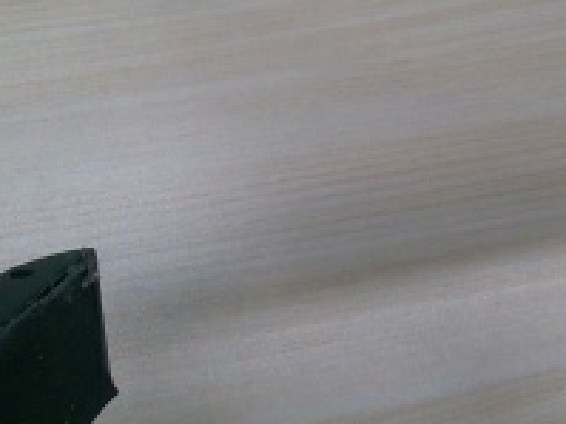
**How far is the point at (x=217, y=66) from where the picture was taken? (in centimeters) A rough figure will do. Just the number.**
16

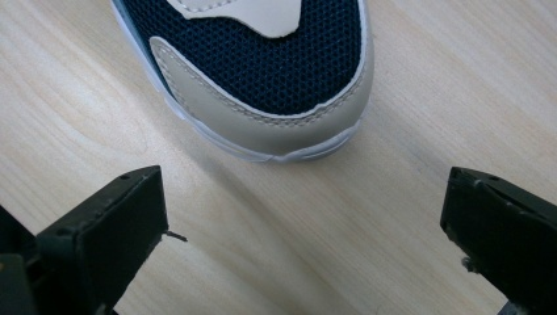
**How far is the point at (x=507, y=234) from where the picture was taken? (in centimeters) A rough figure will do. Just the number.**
6

